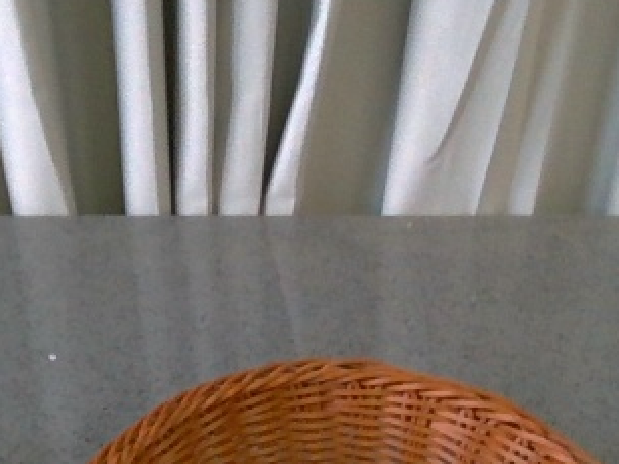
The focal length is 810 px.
The camera sees pixel x=259, y=354 at a depth of 513 mm.
From the lens, pixel x=499, y=448 is about 367 mm away.
Straight-line distance, pixel x=595, y=315 to pixel x=499, y=448: 236 mm.
Of pixel x=595, y=315 and pixel x=615, y=406, the more remote from the camera is pixel x=595, y=315.
The distance between the lens and pixel x=275, y=49 is 622 mm.
